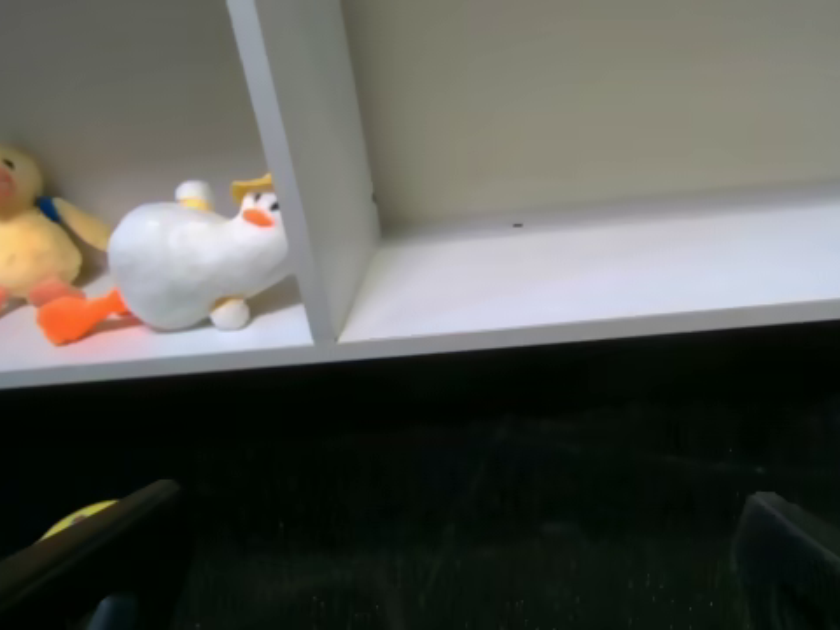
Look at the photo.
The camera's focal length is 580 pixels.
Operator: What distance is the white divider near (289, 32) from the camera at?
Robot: Seen from the camera, the white divider near (289, 32) lies at a depth of 11.0 in.
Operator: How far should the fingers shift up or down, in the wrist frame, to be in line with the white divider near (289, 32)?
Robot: According to the wrist camera, the white divider near (289, 32) sits relative to the claw's center line at 2.6 in up.
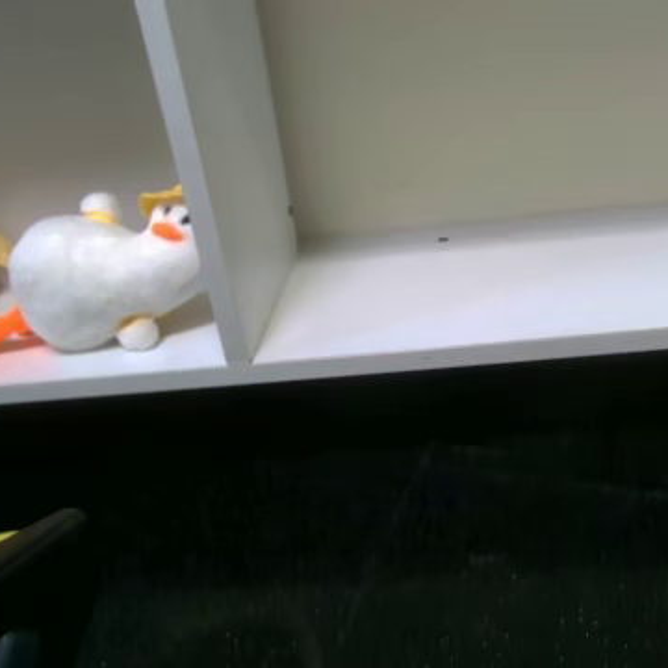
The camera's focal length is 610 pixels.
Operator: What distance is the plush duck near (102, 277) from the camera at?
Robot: Seen from the camera, the plush duck near (102, 277) lies at a depth of 12.5 in.
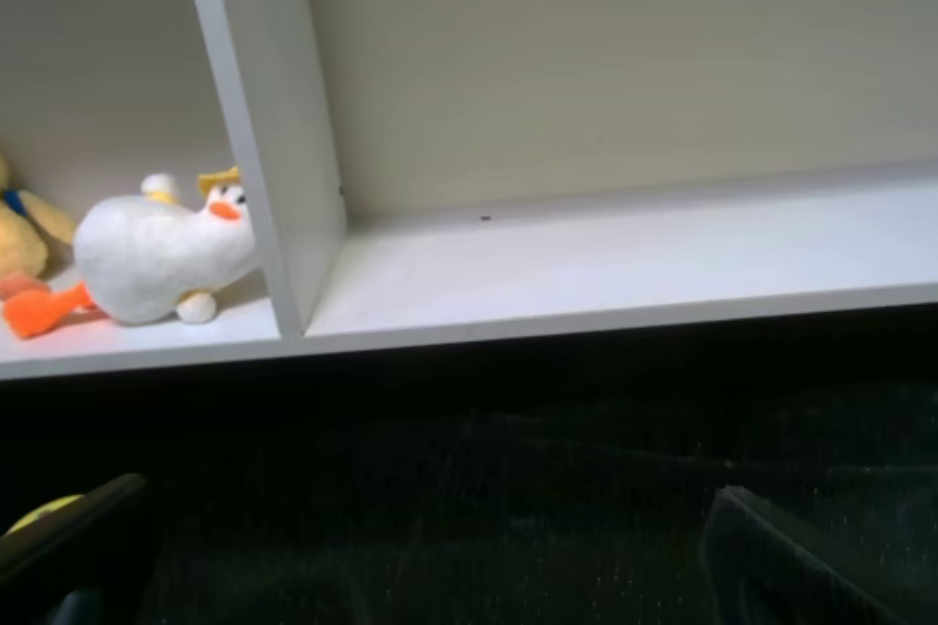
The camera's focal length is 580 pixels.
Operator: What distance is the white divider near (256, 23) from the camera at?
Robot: Seen from the camera, the white divider near (256, 23) lies at a depth of 11.0 in.
